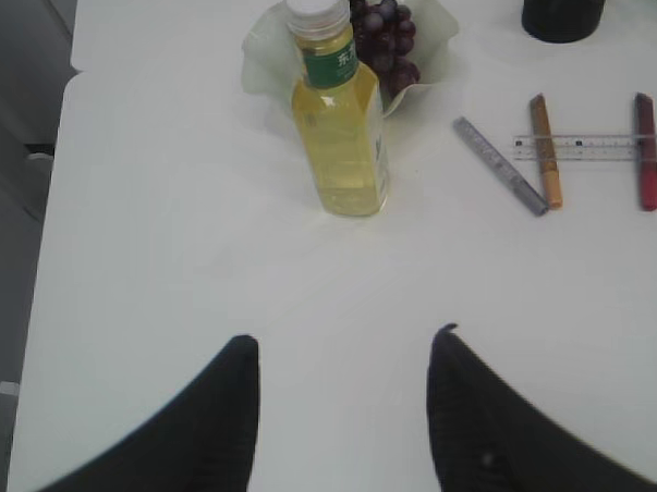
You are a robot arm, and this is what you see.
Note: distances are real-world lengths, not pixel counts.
How far is pixel x=393, y=200 to pixel x=538, y=214? A rough figure will do. -> Looks like 5 in.
Kindly provide the distance between pixel x=253, y=374 and pixel x=393, y=260. A rough figure will do. -> Around 14 in, point to point.
Find the depth of pixel x=253, y=374. A rough figure will do. -> The depth is 4 in.
Quick one: depth of pixel x=605, y=216? A rough figure will do. -> Maybe 18 in.
please estimate depth for pixel x=538, y=214
A rough figure will do. -> Roughly 18 in.
I'd like to know the distance between pixel x=605, y=216 and pixel x=184, y=144. A rough figure will do. -> Roughly 16 in.
Of pixel x=393, y=260 and pixel x=184, y=144, which sits deeper in the scene? -> Pixel x=184, y=144 is the more distant one.
